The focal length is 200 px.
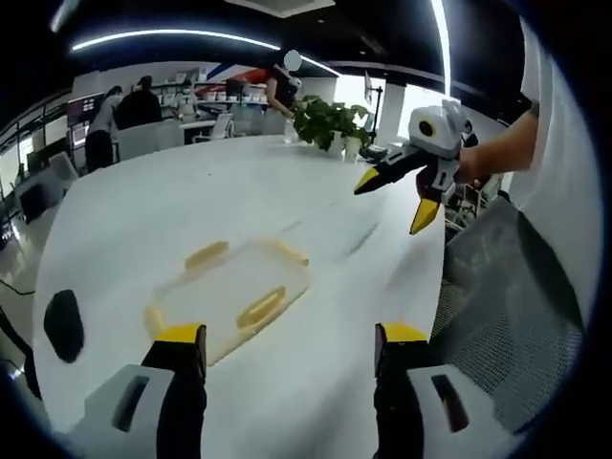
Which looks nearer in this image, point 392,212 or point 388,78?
point 392,212

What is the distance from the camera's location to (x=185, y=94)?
3.081 m

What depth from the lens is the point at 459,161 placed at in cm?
21.7

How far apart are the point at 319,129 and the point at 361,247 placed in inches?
25.58

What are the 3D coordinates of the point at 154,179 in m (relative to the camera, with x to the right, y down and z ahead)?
(-0.449, -0.160, 0.482)

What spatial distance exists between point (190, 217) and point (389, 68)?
225.99 inches

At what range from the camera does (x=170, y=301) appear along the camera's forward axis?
184mm

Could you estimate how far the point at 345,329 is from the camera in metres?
0.192

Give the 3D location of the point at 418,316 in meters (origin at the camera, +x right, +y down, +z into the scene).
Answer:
(0.146, 0.105, 0.208)

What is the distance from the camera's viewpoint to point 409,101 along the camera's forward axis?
3717 mm

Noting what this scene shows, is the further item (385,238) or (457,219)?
(457,219)

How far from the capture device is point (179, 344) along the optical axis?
0.233ft

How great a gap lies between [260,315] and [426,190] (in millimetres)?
248

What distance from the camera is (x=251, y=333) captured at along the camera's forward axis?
17.5 cm

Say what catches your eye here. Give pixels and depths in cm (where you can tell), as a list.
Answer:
- white table (143,210): 32.9 cm
- potted plant (330,122): 73.8 cm
- grey mesh chair (507,306)

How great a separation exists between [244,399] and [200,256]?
0.522 ft

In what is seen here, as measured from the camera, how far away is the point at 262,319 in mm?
183

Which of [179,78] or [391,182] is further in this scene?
[179,78]
